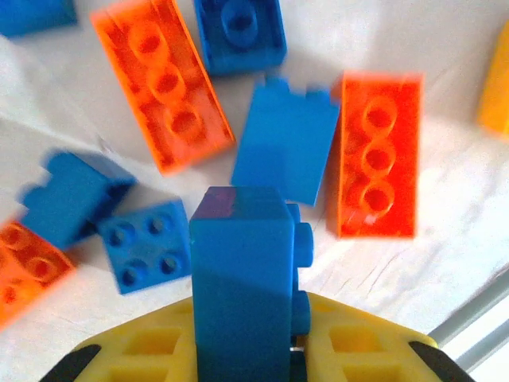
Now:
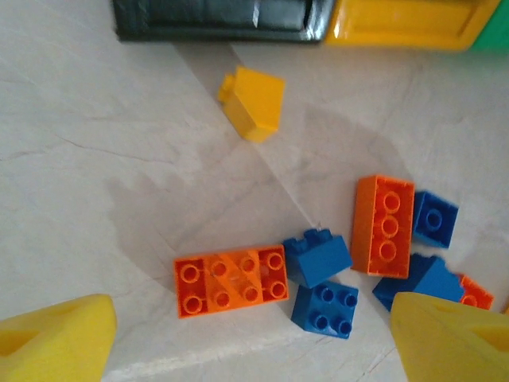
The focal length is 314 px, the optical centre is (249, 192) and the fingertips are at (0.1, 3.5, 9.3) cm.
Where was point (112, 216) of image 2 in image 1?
out of view
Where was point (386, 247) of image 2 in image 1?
[184, 114]
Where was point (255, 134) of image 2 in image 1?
out of view
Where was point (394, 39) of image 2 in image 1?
out of view
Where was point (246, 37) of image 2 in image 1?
out of view
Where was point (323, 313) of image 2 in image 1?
[141, 258]
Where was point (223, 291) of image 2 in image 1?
out of view
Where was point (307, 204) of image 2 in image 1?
[66, 125]
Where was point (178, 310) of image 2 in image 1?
out of view
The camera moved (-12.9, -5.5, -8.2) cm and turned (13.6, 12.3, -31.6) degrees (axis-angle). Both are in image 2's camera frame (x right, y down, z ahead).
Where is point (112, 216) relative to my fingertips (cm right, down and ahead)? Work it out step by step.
Same point in image 1: out of view, so can't triangulate
Estimated depth ~ 17.7 cm
Right of the camera = (x - centre x) * depth / focal length = (112 - 249) * 17.7 / 314 = -7.7 cm
Down from the camera = (y - centre y) * depth / focal length = (216 - 192) * 17.7 / 314 = 1.4 cm
Offset = (right, down, depth) - fingertips = (-7.7, 1.4, 17.7) - (0.1, 3.5, 9.3) = (-7.8, -2.1, 8.4) cm
Is that point where the fingertips would close? no
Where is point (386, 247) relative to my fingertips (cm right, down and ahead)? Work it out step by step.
Same point in image 1: (184, 114)
Lens distortion: small
With the camera's turn undone = (184, 114) rotated by (-13.6, -12.3, 31.6) degrees = (150, 144)
Disparity in x = 150 - 386 = -236 px
Pixels from centre = 150 - 249 = -99 px
Depth = (focal length * move right - pixels from centre * move ahead) / disparity = (314 * (-12.9) - (-99) * (-8.2)) / (-236) = (-4050.6 - 811.8) / (-236) = -4862.4 / (-236) = 20.6 cm
Right of the camera = (x - centre x) * depth / focal length = (386 - 249) * 20.6 / 314 = 9.0 cm
Down from the camera = (y - centre y) * depth / focal length = (247 - 192) * 20.6 / 314 = 3.6 cm
Offset = (right, down, depth) - fingertips = (9.0, 3.6, 20.6) - (0.1, 3.5, 9.3) = (8.9, 0.1, 11.3) cm
Is that point where the fingertips would close? no
